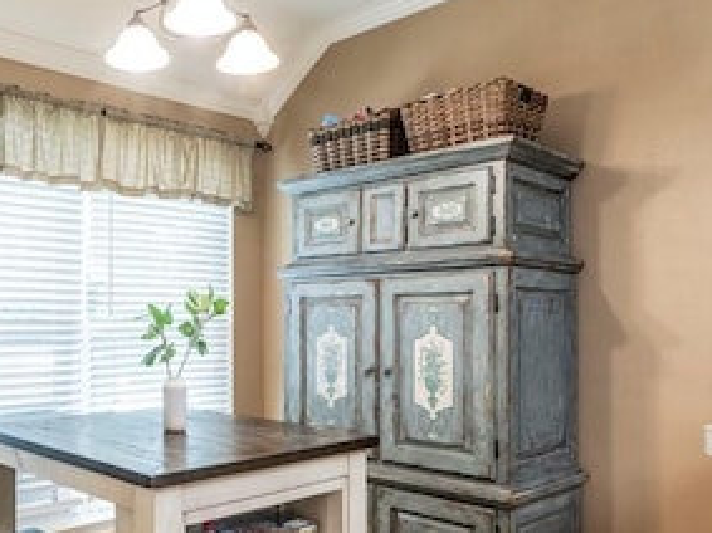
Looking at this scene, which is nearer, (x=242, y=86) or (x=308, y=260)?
(x=308, y=260)

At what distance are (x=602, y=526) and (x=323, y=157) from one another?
74.1 inches

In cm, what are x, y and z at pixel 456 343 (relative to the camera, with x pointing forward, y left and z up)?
(272, -34, -29)

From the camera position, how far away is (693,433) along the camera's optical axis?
9.33ft

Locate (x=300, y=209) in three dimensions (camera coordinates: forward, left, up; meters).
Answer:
(3.28, 0.28, 0.25)

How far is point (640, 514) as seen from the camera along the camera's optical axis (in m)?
2.92

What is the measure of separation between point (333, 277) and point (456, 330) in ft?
1.98

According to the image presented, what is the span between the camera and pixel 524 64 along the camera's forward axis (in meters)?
3.28

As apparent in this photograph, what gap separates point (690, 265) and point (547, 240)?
478 mm

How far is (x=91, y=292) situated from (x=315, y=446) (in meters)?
1.91

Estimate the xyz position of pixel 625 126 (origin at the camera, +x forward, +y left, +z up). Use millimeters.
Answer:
(3048, -978, 520)

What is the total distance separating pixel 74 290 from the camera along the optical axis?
3193 millimetres

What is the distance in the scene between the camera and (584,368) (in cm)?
307

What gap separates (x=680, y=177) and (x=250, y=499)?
206cm

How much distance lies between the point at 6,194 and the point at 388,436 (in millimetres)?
1950

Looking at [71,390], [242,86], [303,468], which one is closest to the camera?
[303,468]

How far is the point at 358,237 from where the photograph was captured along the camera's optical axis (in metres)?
3.03

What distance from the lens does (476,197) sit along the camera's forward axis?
2720mm

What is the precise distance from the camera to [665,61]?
2.98 meters

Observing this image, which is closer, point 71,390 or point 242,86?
point 71,390

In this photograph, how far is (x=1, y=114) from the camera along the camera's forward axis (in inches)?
112

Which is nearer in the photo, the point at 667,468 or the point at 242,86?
the point at 667,468

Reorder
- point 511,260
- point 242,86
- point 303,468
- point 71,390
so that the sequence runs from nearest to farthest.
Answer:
point 303,468
point 511,260
point 71,390
point 242,86
